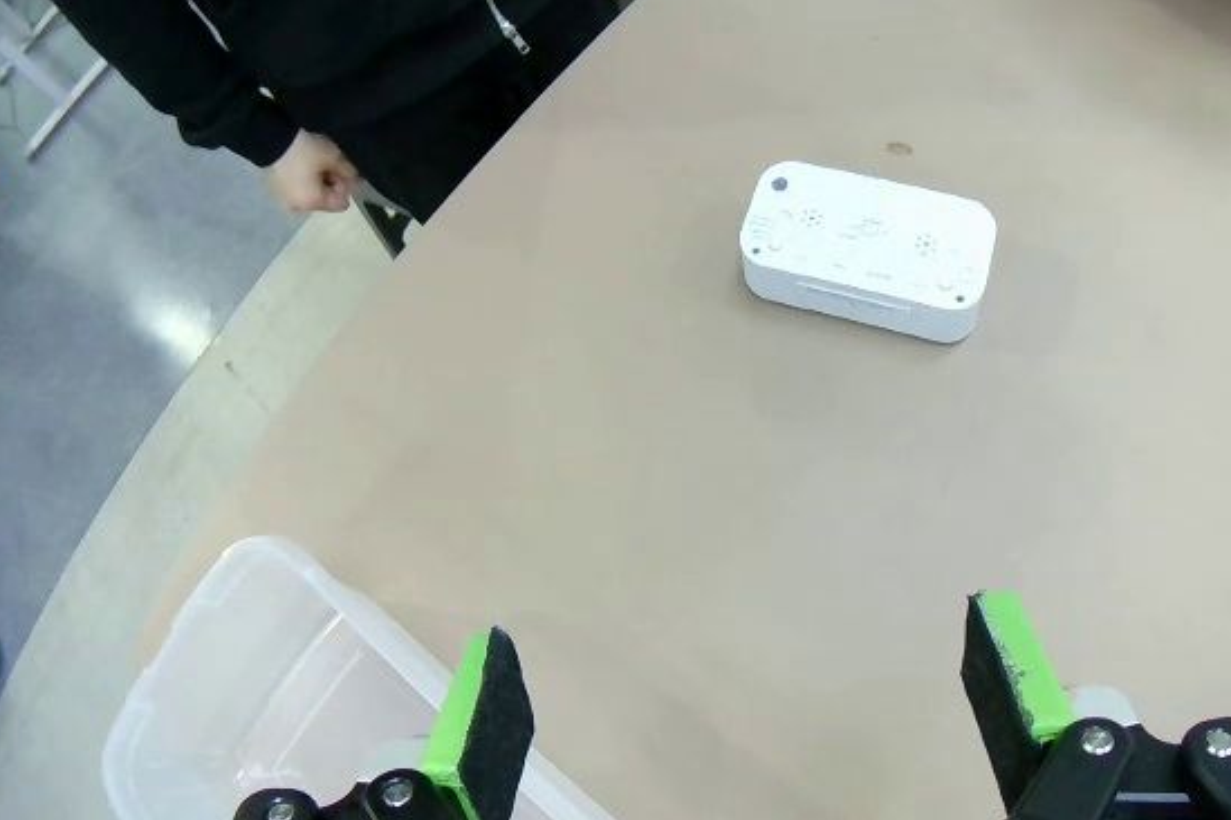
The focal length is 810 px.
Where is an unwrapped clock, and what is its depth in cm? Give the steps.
Location: (866, 252)
Edge pixels: (745, 219), (986, 280)
Apparent size = √((986 - 745)² + (280 - 219)²) = 249 px
Actual size ≈ 13.5 cm
Distance from the camera = focal length × actual size / apparent size = 810 × 13.5 / 249 = 43.9 cm
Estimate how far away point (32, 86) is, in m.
2.158
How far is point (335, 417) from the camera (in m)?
0.495
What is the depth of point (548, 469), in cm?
46.2
